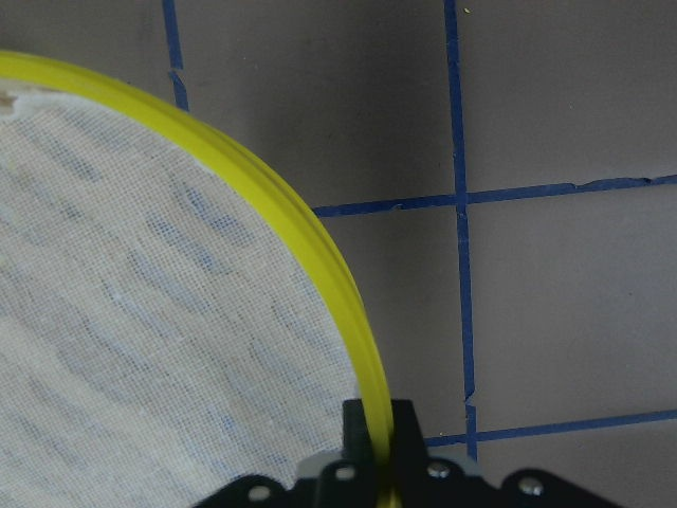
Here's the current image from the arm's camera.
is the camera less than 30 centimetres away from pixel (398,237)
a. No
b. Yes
a
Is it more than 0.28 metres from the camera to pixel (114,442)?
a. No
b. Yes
a
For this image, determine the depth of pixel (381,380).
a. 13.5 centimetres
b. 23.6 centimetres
a
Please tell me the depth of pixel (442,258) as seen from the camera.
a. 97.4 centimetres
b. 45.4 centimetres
b
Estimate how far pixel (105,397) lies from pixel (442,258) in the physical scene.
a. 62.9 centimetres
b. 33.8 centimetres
b
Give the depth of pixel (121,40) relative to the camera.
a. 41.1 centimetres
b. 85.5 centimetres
a
